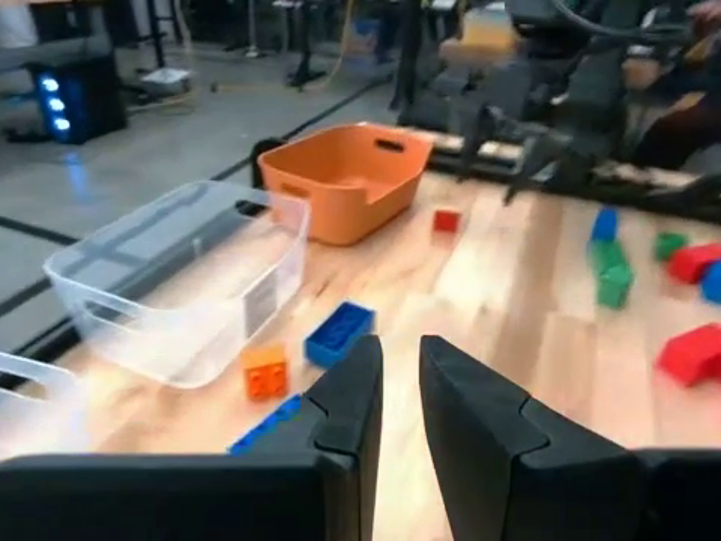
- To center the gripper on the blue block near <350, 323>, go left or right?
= left
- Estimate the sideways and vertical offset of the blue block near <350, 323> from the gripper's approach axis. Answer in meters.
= left by 0.013; down by 0.123
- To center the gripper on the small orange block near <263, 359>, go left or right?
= left
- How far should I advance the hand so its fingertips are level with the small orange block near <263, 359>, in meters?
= 0.218
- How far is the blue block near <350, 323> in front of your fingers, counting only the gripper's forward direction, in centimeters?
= 27.8
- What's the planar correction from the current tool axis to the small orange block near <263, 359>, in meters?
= left by 0.076; down by 0.124
